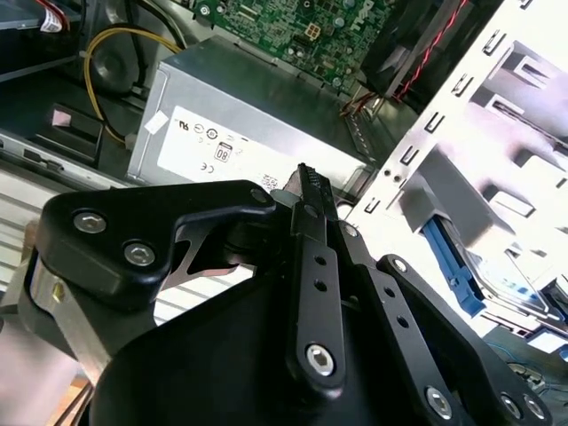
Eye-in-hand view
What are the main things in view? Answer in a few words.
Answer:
Black gripper, metal power supply box, green circuit board, cables, blue bracket, metal computer case
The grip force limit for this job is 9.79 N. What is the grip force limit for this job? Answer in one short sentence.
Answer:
The grip force limit is 9.79 N.
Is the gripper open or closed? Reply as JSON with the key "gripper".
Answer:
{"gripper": "closed"}
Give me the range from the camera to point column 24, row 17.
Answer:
About 24.6 centimetres from the camera.
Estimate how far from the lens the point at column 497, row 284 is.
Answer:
Roughly 29.9 centimetres.
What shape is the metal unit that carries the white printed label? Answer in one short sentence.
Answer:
It is a rectangular box.
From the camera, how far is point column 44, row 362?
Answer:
Maybe 39.7 centimetres.
